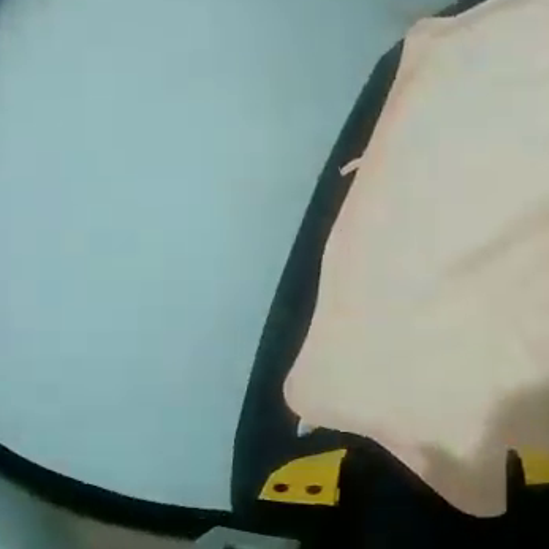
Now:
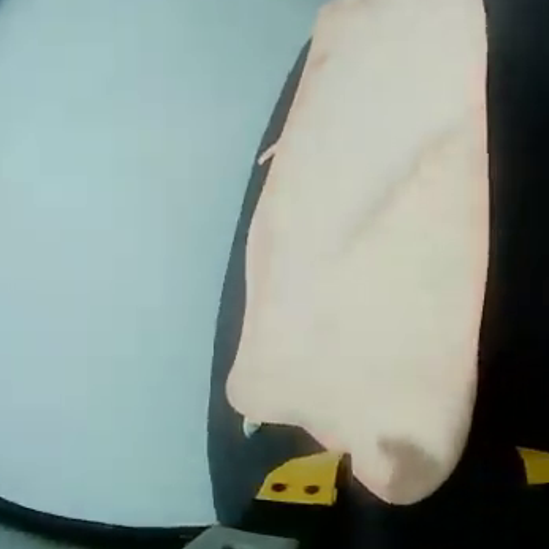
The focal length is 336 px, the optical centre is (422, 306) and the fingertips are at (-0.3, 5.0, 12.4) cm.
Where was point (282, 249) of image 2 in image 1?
[357, 265]
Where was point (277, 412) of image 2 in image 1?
[344, 420]
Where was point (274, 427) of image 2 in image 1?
[332, 433]
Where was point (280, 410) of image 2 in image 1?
[349, 419]
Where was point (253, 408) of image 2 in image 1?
[313, 412]
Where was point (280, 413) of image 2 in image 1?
[348, 422]
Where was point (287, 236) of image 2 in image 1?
[364, 254]
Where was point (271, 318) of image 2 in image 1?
[338, 329]
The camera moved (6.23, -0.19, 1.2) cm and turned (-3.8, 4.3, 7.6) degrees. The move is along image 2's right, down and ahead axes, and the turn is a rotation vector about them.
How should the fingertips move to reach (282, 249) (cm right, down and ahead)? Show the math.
Match in image 1: (357, 265)
Lens distortion: too large to triangulate
Depth by eye: about 32.0 cm
Right of the camera: about -14.4 cm
Down from the camera: about -5.9 cm
Offset = (right, down, depth) - fingertips = (-14.4, -5.9, 32.0) - (-0.3, 5.0, 12.4) = (-14.1, -10.9, 19.6) cm
Would closing now pinch that exact spot? no
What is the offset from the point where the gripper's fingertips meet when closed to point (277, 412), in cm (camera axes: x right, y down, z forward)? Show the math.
Match in image 1: (344, 420)
Lens distortion: too large to triangulate
Depth by eye: about 26.9 cm
Right of the camera: about -13.0 cm
Down from the camera: about 9.4 cm
Offset = (right, down, depth) - fingertips = (-13.0, 9.4, 26.9) - (-0.3, 5.0, 12.4) = (-12.7, 4.4, 14.5) cm
Would closing now pinch that exact spot? no
